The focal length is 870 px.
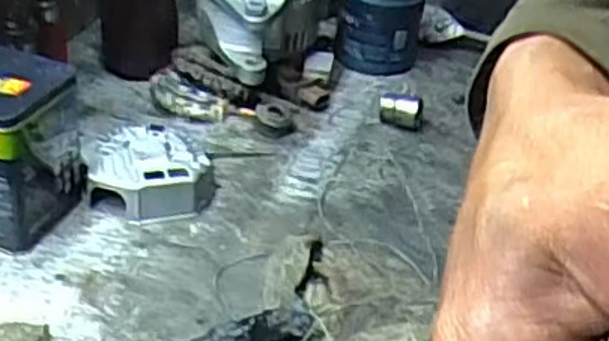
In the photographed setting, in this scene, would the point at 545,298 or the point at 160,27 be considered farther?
the point at 160,27

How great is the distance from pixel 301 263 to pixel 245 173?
0.170m

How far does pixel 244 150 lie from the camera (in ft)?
2.748

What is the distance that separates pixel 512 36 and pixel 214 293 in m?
0.451

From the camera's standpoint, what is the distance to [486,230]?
0.680 feet

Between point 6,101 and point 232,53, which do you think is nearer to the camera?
point 6,101

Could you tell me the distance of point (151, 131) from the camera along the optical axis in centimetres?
79.0

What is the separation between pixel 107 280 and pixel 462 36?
0.585 meters

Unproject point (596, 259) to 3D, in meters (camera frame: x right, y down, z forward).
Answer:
(0.062, 0.019, 0.189)

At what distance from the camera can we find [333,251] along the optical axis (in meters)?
0.712

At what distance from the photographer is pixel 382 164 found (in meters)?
0.841

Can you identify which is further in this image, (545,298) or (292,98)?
(292,98)

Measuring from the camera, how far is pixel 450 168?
0.850 m

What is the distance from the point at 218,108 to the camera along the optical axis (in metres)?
0.874

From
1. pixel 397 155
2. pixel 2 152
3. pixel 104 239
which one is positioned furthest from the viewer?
pixel 397 155

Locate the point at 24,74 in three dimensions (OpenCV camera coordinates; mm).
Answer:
(-216, -74, 666)

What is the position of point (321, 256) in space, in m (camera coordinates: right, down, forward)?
(0.013, 0.068, 0.700)

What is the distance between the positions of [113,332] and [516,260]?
1.567 ft

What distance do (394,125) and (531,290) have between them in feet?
2.298

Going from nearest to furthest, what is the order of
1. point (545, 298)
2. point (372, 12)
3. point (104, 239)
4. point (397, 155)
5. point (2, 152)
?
point (545, 298), point (2, 152), point (104, 239), point (397, 155), point (372, 12)

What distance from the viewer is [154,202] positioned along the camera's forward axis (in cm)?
72.8

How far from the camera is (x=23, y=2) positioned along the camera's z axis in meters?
0.778

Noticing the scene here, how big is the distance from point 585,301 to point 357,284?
1.594 ft
